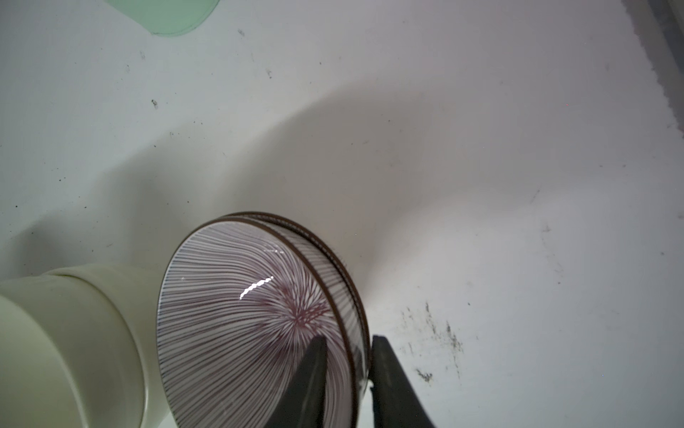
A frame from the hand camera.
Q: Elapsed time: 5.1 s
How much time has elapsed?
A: 5.1 seconds
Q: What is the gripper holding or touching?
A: The gripper's dark fingers are at the rim of a striped bowl.
Q: Which way, and how far, should the hand shift sideways to be centered on the purple striped bowl at pixel (252, 318) in inches? Roughly is fine.
A: left by 2 inches
Q: Exercise: find the lateral displacement from the fingertips to the cream bowl at pixel (73, 333). Report lengths in inches. Roughly is fine.
A: left by 5 inches
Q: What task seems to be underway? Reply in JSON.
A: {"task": "grasping a striped bowl by its rim"}
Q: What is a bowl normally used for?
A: Holding food
